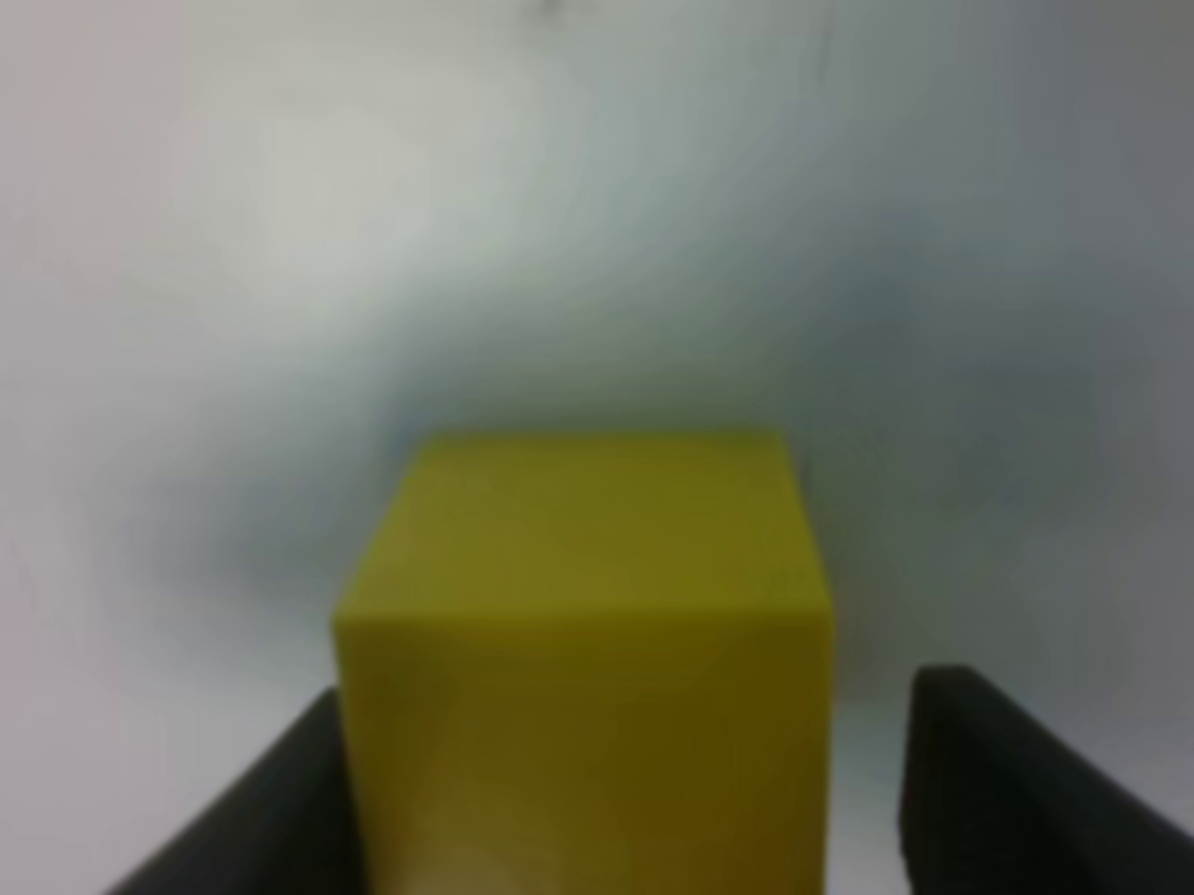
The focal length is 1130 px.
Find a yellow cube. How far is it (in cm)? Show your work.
Position in the image: (590, 614)
Opposite edges: (340, 662), (833, 662)
Apparent size = 833 - 340 = 493 px
Real size: about 4.1 cm
Distance from the camera = focal length * real size / apparent size = 1130 * 4.1 / 493 = 9.4 cm
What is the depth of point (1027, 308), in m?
0.12
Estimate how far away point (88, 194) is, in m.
0.11
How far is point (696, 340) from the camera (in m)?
0.12
